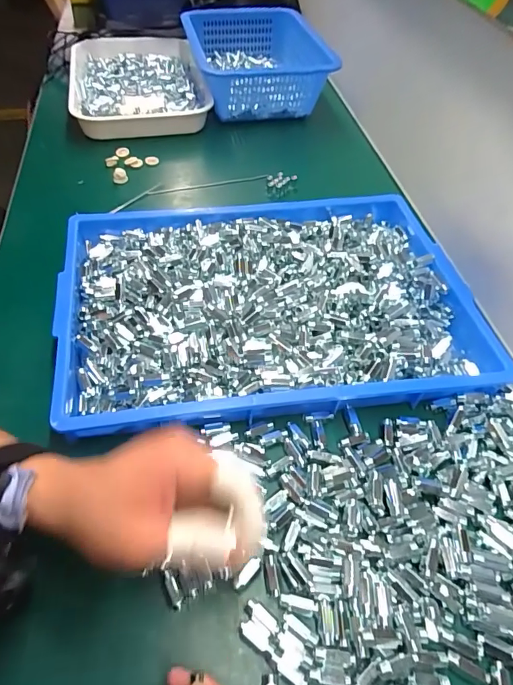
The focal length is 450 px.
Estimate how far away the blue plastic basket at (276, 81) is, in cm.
82.2
